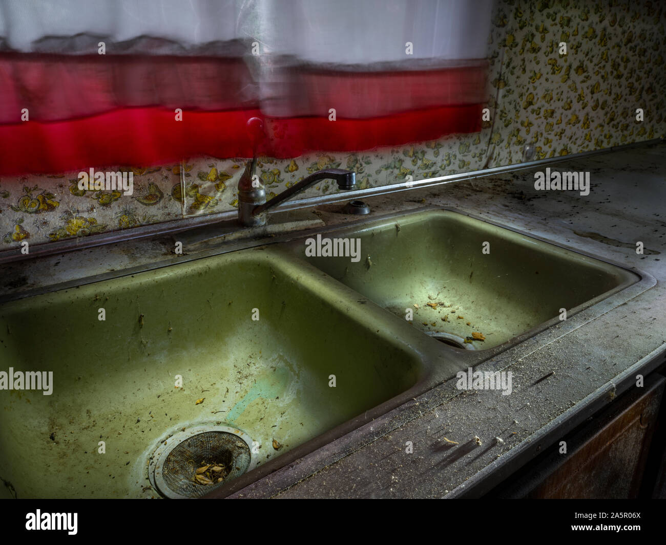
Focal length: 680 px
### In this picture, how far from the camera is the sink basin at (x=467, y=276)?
99 cm

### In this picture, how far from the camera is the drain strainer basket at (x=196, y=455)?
74 cm

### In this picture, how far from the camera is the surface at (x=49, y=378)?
74 cm

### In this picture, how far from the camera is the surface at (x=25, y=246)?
81 cm

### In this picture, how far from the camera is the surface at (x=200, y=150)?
88 cm

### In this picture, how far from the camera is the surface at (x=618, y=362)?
66 cm

